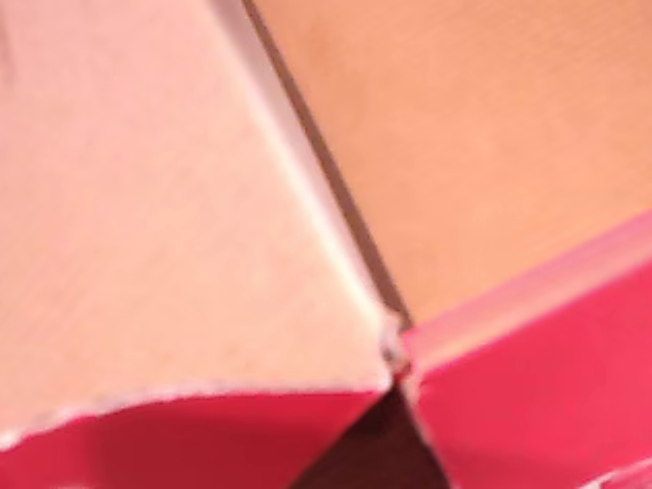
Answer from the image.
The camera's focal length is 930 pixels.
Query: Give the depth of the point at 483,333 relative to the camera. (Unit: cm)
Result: Roughly 10.0 centimetres.
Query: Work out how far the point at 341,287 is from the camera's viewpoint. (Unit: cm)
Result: Close to 10.5 centimetres.
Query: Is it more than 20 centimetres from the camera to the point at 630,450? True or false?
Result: false
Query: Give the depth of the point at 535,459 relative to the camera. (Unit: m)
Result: Estimated at 0.135 metres.
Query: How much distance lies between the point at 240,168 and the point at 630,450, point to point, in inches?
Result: Roughly 3.3 inches in a straight line.
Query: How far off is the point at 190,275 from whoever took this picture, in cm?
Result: It's about 12.4 centimetres away.
